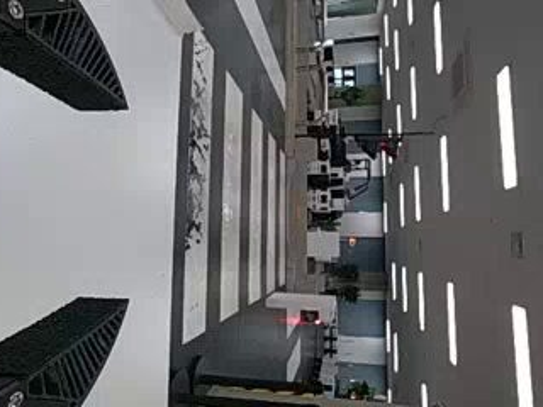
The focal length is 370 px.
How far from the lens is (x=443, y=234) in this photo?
6375 mm

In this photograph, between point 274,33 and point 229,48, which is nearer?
point 229,48

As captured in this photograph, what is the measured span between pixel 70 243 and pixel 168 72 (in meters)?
0.375

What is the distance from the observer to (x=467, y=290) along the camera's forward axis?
5.147 metres

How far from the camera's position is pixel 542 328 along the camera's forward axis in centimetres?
320.7

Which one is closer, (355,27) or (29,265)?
(29,265)

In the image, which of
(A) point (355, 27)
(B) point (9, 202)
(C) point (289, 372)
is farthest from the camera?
(A) point (355, 27)

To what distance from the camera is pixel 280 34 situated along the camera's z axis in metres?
6.198

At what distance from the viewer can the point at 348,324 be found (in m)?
13.608

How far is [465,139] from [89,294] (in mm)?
5636

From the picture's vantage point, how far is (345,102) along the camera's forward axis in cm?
1280.6

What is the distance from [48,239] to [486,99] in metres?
5.111

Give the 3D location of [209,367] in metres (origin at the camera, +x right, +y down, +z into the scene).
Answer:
(-0.484, 1.279, 2.856)

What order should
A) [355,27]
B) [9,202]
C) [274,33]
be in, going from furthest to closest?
[355,27] → [274,33] → [9,202]

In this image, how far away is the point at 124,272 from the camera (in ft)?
1.655

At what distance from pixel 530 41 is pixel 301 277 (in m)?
5.472

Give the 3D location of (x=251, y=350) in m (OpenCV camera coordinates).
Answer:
(-0.220, 1.644, 4.117)

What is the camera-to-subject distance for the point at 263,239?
4.751 metres

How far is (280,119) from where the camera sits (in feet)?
20.042

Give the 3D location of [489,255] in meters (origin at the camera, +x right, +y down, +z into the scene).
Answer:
(2.536, 0.603, 4.357)

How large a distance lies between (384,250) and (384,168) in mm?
2980

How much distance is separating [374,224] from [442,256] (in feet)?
23.801

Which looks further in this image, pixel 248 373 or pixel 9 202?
pixel 248 373
